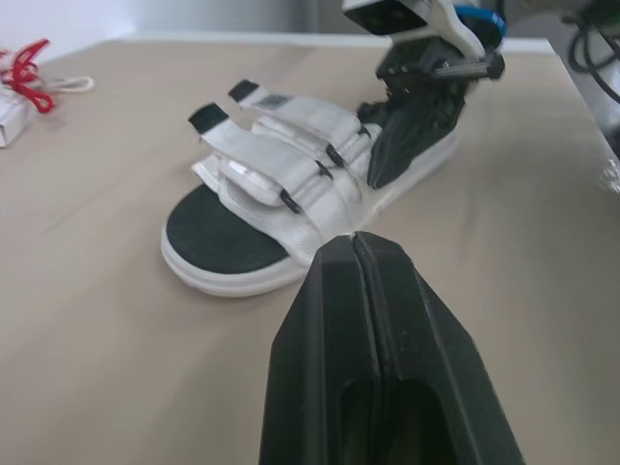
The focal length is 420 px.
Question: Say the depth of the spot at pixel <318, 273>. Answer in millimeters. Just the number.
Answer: 74

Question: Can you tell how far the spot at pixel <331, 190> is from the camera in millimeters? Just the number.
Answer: 239

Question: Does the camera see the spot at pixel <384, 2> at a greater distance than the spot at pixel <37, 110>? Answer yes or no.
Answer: no

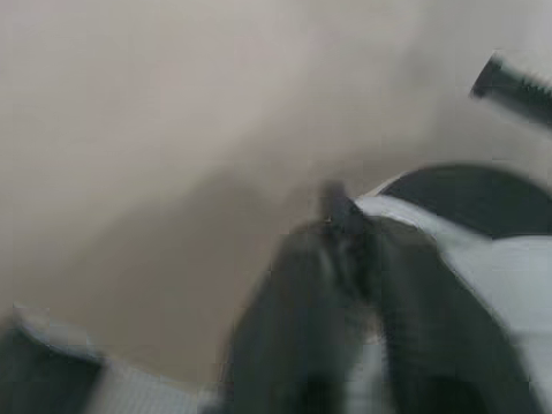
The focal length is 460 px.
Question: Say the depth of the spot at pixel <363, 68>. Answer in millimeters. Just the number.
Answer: 177

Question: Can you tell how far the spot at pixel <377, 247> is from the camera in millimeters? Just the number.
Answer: 79

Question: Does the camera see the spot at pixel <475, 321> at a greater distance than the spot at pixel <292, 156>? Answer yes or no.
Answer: no

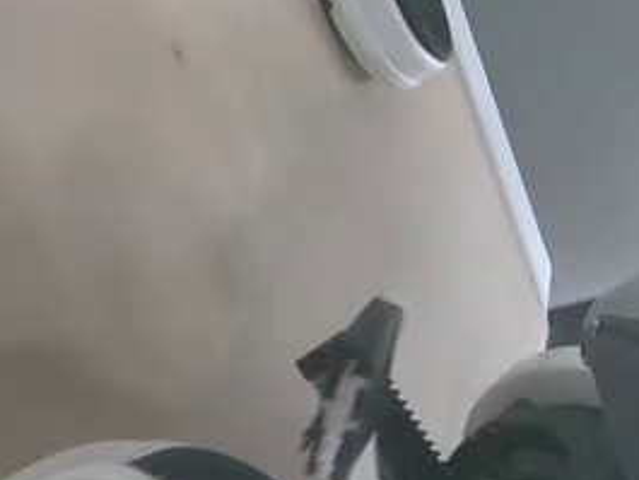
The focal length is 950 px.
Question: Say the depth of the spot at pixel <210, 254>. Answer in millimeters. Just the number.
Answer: 235

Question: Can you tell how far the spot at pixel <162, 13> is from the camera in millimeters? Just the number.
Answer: 254

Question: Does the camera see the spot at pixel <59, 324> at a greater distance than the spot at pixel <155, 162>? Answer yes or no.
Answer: no

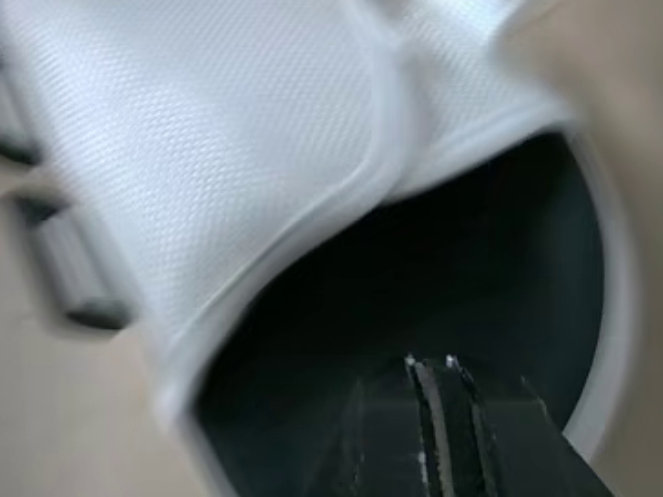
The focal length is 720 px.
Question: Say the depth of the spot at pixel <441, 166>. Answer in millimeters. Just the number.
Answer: 118

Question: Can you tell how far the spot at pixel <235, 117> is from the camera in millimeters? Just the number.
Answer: 121

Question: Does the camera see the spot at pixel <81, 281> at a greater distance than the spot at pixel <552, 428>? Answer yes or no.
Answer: yes

